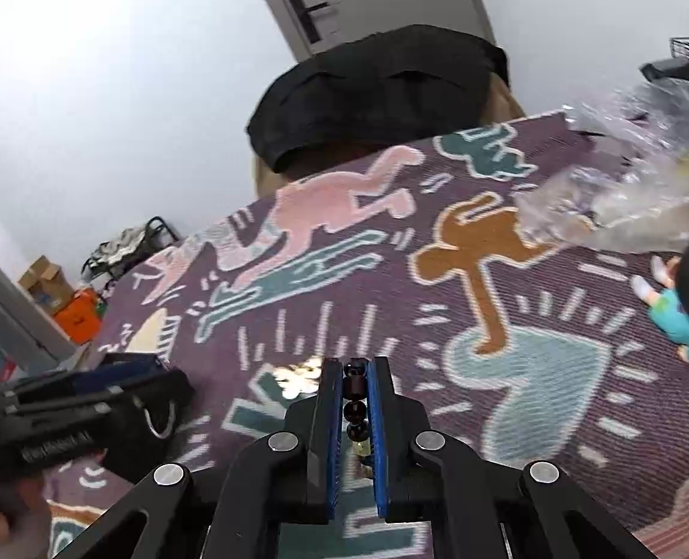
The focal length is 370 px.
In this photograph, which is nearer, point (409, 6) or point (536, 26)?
point (536, 26)

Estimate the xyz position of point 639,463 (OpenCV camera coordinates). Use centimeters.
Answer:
(15.8, 10.0, 13.3)

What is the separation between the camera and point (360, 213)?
0.437 metres

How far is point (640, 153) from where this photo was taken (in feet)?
0.734

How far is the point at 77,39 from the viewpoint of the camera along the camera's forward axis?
45.84 inches

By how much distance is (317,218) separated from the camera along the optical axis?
465mm

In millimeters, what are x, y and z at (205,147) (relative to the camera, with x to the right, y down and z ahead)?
(-675, -639, 1631)

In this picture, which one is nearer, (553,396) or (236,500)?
(236,500)

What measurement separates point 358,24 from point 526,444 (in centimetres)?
163.6

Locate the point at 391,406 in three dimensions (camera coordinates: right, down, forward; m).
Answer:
(0.012, 0.032, 0.090)

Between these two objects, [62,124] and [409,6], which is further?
[62,124]

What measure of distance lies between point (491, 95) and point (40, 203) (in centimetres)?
242.4

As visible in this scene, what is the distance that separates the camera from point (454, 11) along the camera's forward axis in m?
1.266

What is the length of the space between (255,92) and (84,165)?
1047mm

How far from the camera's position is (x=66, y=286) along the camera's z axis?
6.741 feet

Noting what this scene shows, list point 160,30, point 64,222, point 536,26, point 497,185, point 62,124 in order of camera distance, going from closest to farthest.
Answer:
point 497,185 < point 536,26 < point 160,30 < point 62,124 < point 64,222

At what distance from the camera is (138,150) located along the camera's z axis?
159.3 cm

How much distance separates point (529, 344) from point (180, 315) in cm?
39.9

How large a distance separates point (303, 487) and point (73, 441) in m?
0.114

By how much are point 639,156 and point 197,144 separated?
177.8 cm

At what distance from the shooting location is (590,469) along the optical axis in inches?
5.85

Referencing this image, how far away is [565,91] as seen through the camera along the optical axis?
0.992m

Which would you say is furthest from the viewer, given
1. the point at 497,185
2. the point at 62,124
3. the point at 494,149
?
the point at 62,124
